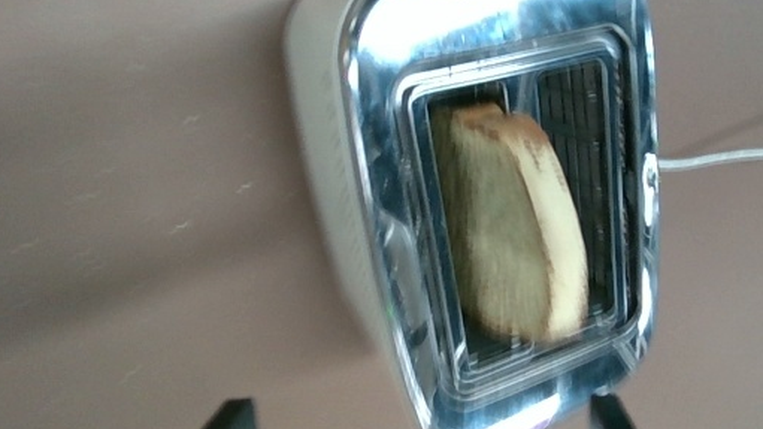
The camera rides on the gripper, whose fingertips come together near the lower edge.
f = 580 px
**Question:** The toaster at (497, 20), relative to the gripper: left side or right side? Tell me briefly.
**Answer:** Right, I think.

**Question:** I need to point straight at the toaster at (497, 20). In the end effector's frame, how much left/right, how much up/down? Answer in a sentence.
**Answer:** You'd move 0.026 m right and 0.123 m up.

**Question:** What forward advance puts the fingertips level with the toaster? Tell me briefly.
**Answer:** Approximately 0.083 m.

